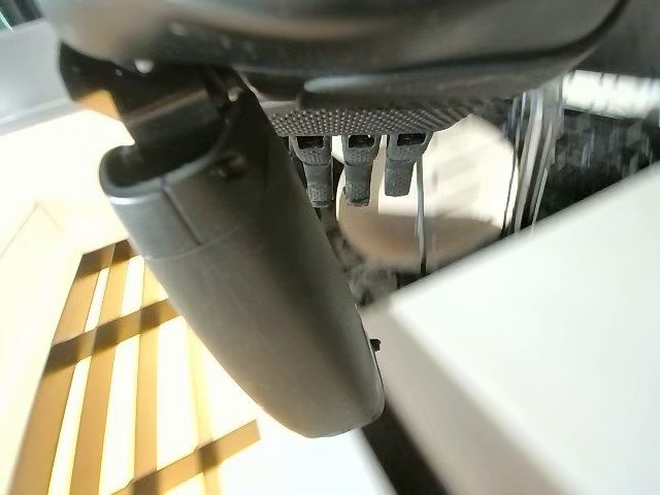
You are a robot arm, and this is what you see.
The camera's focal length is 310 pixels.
Q1. Looking at this photo, what's the depth of the spot at pixel (504, 392)? Give it in inches. Leave out the unit.
A1. 5.1

Q2. Can you tell if the spot at pixel (238, 351) is closer to the camera than the spot at pixel (616, 449)? Return a boolean.
A2. True

Q3. Depth of the spot at pixel (284, 97) from the viewer? Give it in inches. Leave out the unit.
A3. 2.5

Q4. What's the distance to the spot at pixel (502, 472) from the camera position? Give it in inches. Leave out the unit.
A4. 4.2

Q5. How much distance separates the camera from the spot at pixel (502, 480)? Give it in inches. Leave out the unit.
A5. 4.1

Q6. How far away does the spot at pixel (328, 43) sit from the point where this was shot? Give it in inches. Leave out the unit.
A6. 1.9

